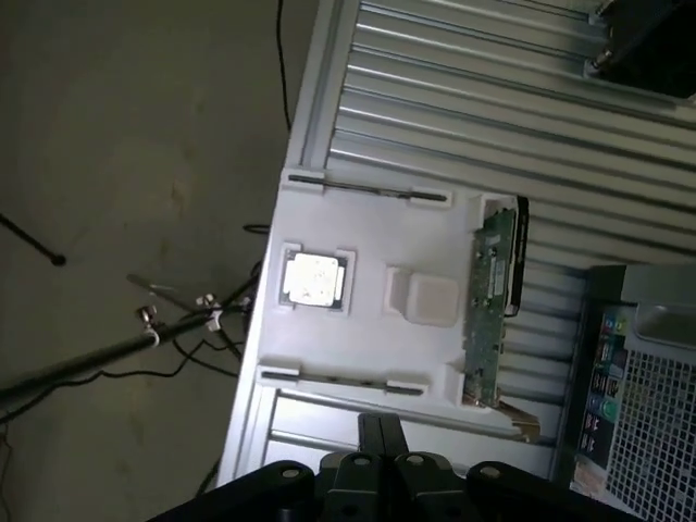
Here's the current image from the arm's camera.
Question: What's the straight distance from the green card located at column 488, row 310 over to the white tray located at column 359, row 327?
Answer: 4 inches

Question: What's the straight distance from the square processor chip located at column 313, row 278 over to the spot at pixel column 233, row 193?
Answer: 38 inches

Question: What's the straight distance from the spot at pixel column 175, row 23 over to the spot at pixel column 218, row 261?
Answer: 29 inches

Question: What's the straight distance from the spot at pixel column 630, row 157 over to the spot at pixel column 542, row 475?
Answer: 12 inches

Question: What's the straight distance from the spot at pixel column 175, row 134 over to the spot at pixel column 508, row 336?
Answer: 46 inches

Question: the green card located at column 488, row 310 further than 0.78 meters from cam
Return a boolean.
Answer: False

